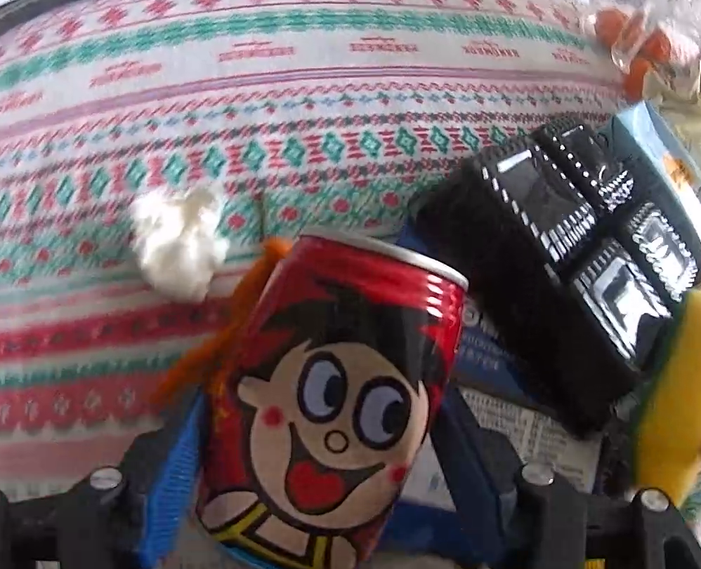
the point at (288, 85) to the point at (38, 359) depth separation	6 cm
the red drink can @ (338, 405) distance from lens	9 cm
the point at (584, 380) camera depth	13 cm
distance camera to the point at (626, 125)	18 cm
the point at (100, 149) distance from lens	17 cm
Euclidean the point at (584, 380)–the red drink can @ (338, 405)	9 cm
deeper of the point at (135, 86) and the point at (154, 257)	The point at (135, 86)
